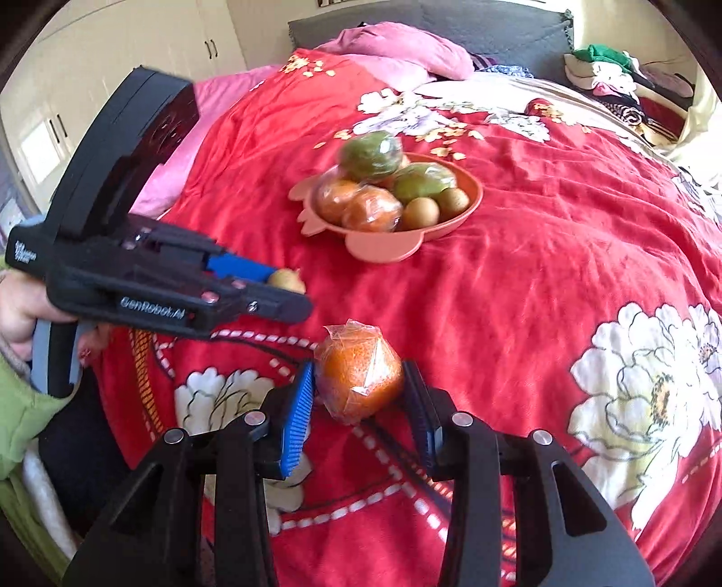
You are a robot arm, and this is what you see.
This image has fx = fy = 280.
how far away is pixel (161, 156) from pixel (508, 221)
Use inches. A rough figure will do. 9in.
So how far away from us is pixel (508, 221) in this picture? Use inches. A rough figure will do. 7in.
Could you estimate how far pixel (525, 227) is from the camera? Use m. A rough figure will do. 0.16m.
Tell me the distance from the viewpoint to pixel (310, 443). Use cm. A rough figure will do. 11cm.
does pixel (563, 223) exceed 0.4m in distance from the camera No.
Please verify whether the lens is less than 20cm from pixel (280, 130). No.
